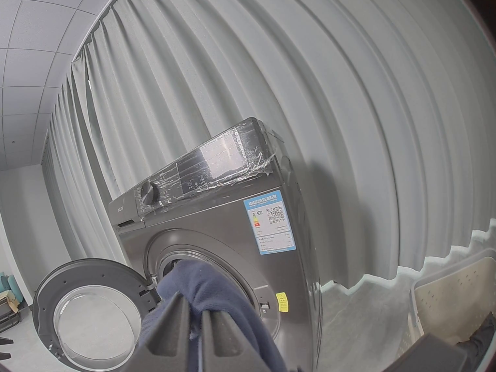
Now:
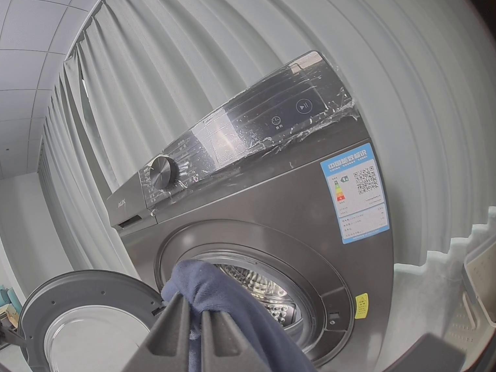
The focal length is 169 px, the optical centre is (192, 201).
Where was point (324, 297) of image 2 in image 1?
[255, 290]
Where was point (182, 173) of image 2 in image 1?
[161, 195]
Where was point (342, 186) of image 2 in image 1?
[258, 217]
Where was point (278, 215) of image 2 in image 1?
[219, 230]
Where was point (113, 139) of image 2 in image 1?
[114, 142]
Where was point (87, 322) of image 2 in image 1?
[89, 298]
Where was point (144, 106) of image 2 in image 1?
[144, 115]
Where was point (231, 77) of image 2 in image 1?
[221, 97]
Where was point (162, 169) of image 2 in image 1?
[148, 191]
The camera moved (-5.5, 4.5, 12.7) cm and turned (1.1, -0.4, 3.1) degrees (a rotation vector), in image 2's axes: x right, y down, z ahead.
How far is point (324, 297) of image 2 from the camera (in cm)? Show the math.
In image 1: (255, 290)
Lens distortion: too large to triangulate
Depth by eye ~ 20.4 cm
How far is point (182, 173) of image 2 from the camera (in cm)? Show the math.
In image 1: (161, 195)
Lens distortion: small
Corrected for the turn = (161, 195) rotated by (-1.1, 0.4, -3.1) degrees = (162, 200)
Disparity in y = 200 - 173 = 27 px
Pixels from centre = 200 - 201 = -1 px
Depth = (focal length * move down - pixels from centre * move ahead) / disparity = (169 * 4.5 - (-1) * 12.7) / 27 = (760.5 - (-12.7)) / 27 = 773.2 / 27 = 28.6 cm
